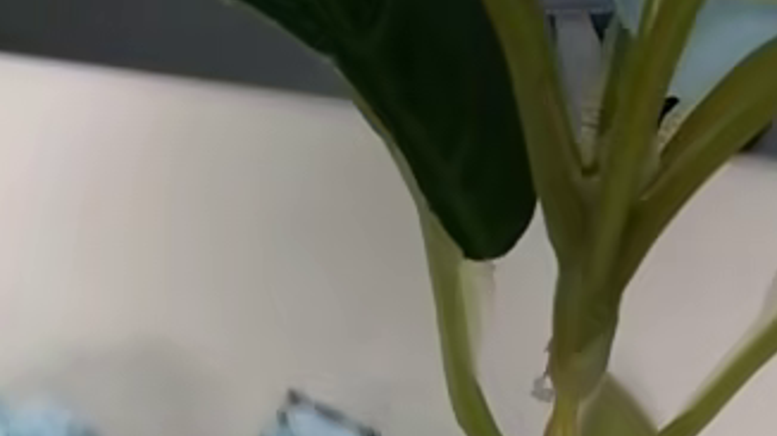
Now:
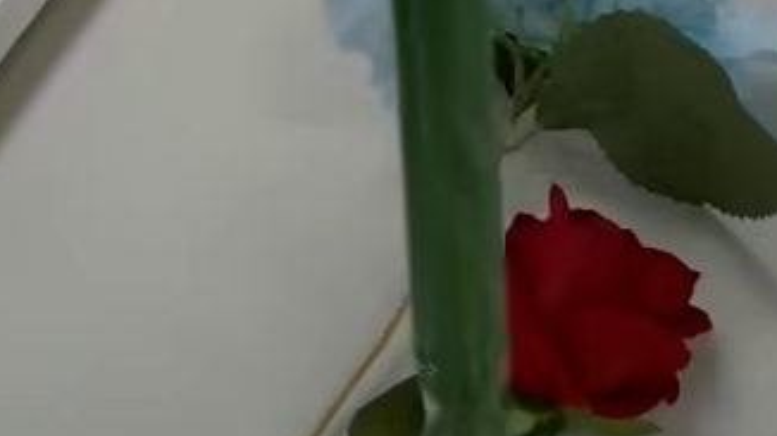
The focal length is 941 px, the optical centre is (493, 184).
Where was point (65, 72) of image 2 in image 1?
out of view
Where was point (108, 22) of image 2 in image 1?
out of view
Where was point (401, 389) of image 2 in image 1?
out of view
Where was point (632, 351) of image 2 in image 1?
out of view
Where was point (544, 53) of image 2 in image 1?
out of view
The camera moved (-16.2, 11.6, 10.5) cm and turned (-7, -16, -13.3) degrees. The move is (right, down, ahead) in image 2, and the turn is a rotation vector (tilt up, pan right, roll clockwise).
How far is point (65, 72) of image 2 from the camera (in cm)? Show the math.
Match in image 1: out of view, so can't triangulate
Depth by eye: about 49.4 cm
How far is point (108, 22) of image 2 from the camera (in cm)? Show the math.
Match in image 1: out of view, so can't triangulate
Depth by eye: about 49.7 cm
